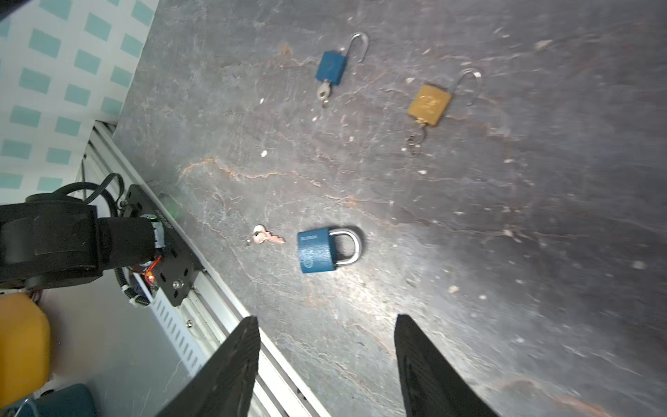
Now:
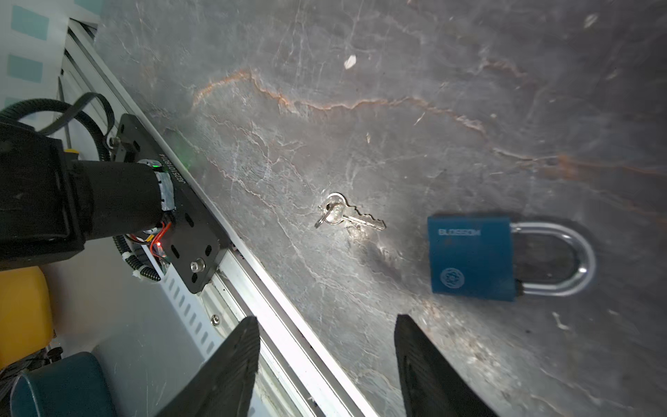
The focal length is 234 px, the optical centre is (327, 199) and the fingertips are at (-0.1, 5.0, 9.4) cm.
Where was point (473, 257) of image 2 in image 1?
[315, 250]
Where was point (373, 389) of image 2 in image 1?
[285, 347]
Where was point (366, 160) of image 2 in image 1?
[273, 204]
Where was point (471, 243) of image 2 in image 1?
[313, 243]
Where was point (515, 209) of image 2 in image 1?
[336, 224]
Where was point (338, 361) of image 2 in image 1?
[266, 333]
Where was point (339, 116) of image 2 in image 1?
[260, 181]
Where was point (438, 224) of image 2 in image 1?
[301, 234]
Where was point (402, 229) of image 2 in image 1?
[292, 241]
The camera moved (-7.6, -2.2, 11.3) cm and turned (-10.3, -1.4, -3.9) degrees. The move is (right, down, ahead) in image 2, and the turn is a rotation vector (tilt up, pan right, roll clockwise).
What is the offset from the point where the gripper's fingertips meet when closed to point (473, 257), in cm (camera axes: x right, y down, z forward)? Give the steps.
In image 1: (315, 250)
Lens distortion: small
Corrected for the turn = (315, 250) rotated by (10.3, 1.4, 3.9) degrees = (319, 206)
Disparity in x = 319 − 473 = -154 px
Pixels from centre = 319 − 327 = -8 px
Depth = (focal length × move right − pixels from centre × move ahead) ÷ disparity = (234 × (-7.6) − (-8) × 11.3) ÷ (-154) = (-1778.4 − (-90.4)) ÷ (-154) = -1688 ÷ (-154) = 11.0 cm
Right of the camera ≈ 6.9 cm
Down from the camera ≈ 2.5 cm
From the fingertips = (right, down, depth) − fingertips = (6.9, 2.5, 11.0) − (-0.1, 5.0, 9.4) = (7.0, -2.5, 1.6) cm
Is that point where the fingertips would close? no
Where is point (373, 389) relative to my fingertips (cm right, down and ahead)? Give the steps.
In image 1: (285, 347)
Lens distortion: small
Corrected for the turn = (285, 347) rotated by (10.3, 1.4, 3.9) degrees = (287, 291)
Disparity in y = 291 − 389 = -98 px
Pixels from centre = 291 − 199 = 92 px
Depth = (focal length × move down − pixels from centre × move ahead) ÷ disparity = (234 × (-2.2) − 92 × 11.3) ÷ (-98) = (-514.8 − 1039.6) ÷ (-98) = -1554.4 ÷ (-98) = 15.9 cm
Right of the camera ≈ 3.1 cm
Down from the camera ≈ 12.1 cm
From the fingertips = (right, down, depth) − fingertips = (3.1, 12.1, 15.9) − (-0.1, 5.0, 9.4) = (3.2, 7.1, 6.5) cm
Is that point where the fingertips would close? no
